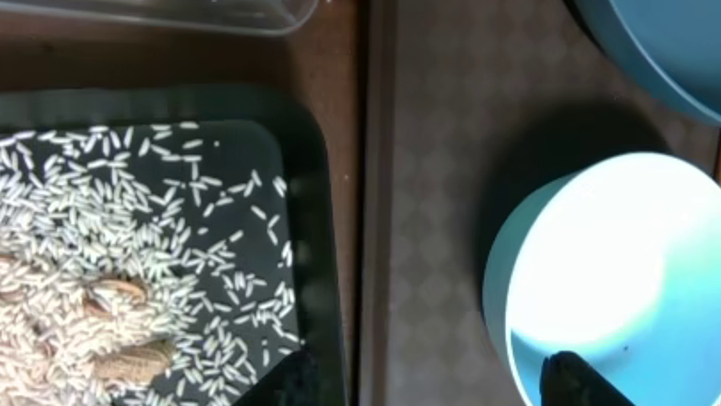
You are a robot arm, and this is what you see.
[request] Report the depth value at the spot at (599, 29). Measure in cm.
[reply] 22.1 centimetres
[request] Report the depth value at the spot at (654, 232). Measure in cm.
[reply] 25.6 centimetres
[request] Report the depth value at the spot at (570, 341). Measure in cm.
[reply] 25.7 centimetres
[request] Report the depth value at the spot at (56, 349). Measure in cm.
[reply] 20.9 centimetres
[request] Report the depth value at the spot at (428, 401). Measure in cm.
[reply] 24.6 centimetres
